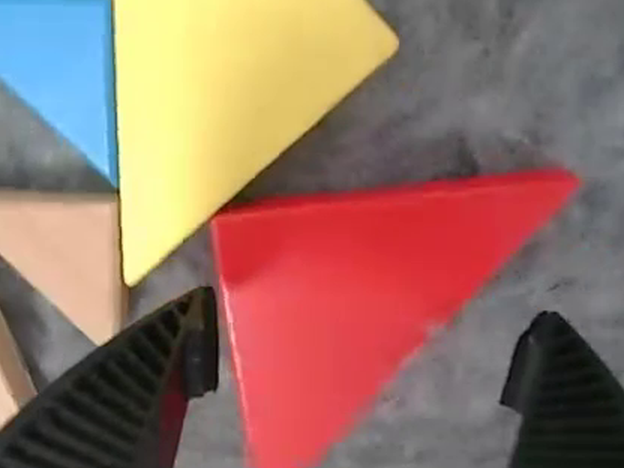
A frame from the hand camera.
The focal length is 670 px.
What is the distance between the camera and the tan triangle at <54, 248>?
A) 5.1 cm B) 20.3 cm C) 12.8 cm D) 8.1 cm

C) 12.8 cm

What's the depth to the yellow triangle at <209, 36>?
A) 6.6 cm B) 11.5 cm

B) 11.5 cm

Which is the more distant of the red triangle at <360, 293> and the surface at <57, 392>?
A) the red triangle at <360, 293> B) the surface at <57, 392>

A) the red triangle at <360, 293>

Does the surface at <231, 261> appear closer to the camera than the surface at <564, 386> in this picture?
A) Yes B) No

B) No

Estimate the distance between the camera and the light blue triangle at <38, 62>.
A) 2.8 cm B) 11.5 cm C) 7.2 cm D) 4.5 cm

B) 11.5 cm

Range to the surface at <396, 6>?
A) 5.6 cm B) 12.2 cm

B) 12.2 cm

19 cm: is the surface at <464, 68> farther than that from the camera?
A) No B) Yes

A) No

